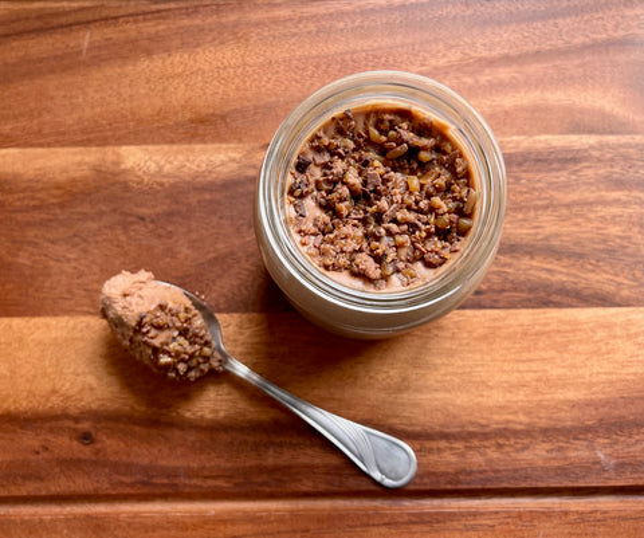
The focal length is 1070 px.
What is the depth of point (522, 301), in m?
0.425
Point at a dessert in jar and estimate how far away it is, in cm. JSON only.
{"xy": [379, 203], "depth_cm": 37.4}
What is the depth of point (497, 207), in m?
0.369
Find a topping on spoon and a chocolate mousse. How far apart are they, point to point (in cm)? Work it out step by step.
Topping on spoon: pixel (158, 325), depth ≈ 40.5 cm
Chocolate mousse: pixel (381, 197), depth ≈ 37.6 cm
Gap in the image plane ≈ 9.5 cm
Depth gap = 40.5 − 37.6 = 2.9 cm
Straight-line distance = √(gap in the image plane² + depth gap²) = √(9.5² + 2.9²) = 9.9 cm
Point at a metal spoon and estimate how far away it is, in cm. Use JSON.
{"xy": [328, 424], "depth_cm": 41.3}
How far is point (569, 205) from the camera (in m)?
0.430
